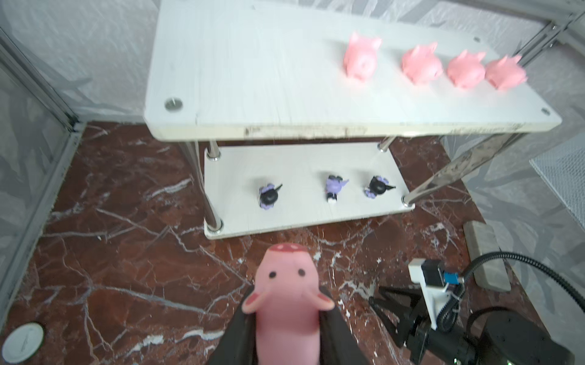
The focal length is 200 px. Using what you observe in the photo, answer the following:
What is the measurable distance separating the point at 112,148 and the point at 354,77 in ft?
1.882

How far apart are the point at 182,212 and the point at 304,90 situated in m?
0.397

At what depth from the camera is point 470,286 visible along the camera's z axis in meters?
0.525

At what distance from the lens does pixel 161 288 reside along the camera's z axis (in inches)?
15.30

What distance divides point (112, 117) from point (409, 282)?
33.51 inches

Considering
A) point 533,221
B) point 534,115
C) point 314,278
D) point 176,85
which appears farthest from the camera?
point 533,221

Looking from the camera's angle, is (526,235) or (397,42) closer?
(397,42)

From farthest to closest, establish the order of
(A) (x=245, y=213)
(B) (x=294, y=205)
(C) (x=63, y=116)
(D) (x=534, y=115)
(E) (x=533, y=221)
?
(E) (x=533, y=221)
(C) (x=63, y=116)
(B) (x=294, y=205)
(A) (x=245, y=213)
(D) (x=534, y=115)

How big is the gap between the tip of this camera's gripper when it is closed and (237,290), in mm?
370

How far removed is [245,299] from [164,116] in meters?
0.136

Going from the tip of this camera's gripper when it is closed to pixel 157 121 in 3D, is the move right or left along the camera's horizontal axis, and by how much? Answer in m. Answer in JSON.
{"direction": "left", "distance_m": 0.097}

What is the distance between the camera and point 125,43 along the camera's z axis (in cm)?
42.5

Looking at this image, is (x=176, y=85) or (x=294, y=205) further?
(x=294, y=205)

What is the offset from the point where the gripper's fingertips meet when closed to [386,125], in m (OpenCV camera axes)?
(0.094, -0.102, 0.107)

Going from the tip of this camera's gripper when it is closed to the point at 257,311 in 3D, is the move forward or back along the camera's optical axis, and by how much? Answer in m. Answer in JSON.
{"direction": "back", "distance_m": 0.018}

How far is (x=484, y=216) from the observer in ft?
2.250

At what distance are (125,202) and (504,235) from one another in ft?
3.437

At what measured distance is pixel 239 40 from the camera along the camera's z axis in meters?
0.213

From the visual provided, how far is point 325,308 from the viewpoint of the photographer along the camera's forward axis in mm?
76

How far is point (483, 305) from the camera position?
50.9 centimetres

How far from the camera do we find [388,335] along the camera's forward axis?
1.410 feet

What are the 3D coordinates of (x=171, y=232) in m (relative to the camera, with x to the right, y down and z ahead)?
(-0.254, 0.102, 0.438)

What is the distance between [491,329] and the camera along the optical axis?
0.251 m

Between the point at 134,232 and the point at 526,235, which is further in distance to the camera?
the point at 526,235

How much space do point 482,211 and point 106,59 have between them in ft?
3.704

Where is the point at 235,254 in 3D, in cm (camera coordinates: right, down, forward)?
(-11.9, 14.8, 44.3)

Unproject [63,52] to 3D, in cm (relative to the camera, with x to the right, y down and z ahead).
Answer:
(-46.8, -24.9, 42.1)
